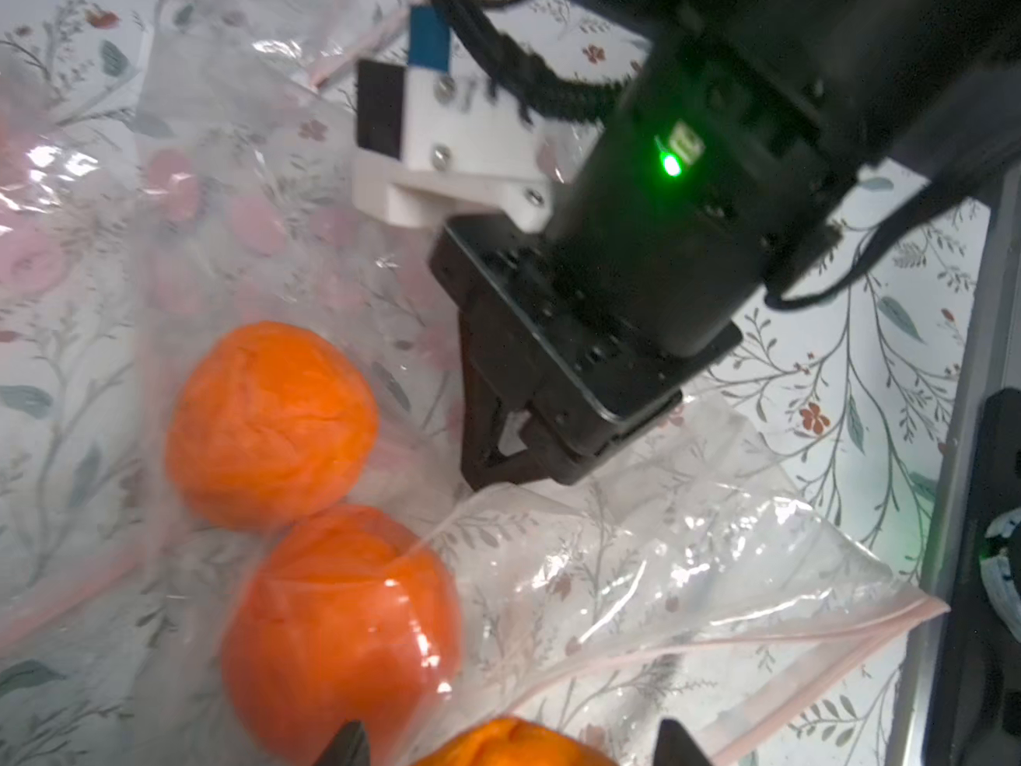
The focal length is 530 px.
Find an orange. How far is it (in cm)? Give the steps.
Location: (277, 410)
Endpoints: (211, 521), (329, 344)
Size in the image = sqrt((329 - 211)^2 + (521 - 344)^2) = 213 px
Real size: about 6.6 cm
Depth = focal length * real size / size in the image = 530 * 6.6 / 213 = 16.4 cm
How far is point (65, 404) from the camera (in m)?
0.22
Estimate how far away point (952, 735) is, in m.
0.21
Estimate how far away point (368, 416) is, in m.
0.18
